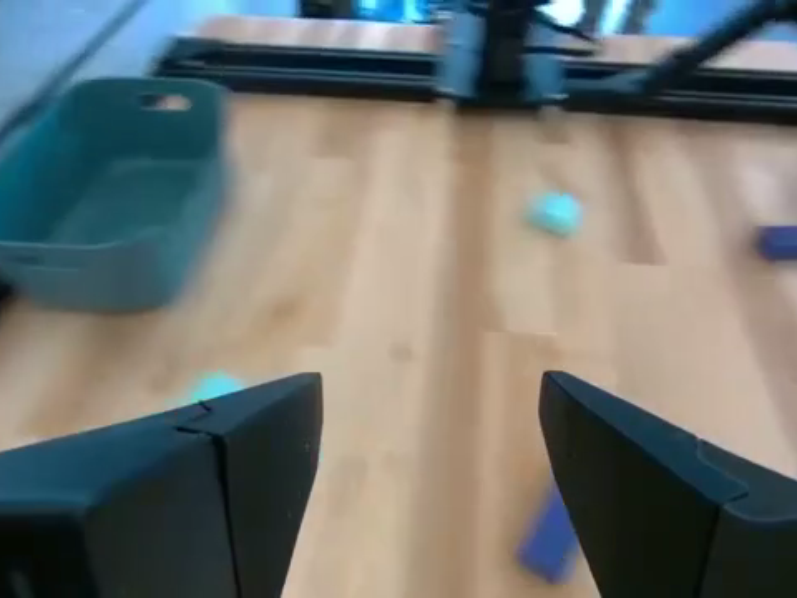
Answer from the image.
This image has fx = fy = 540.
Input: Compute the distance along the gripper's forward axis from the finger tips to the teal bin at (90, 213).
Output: 35.8 cm
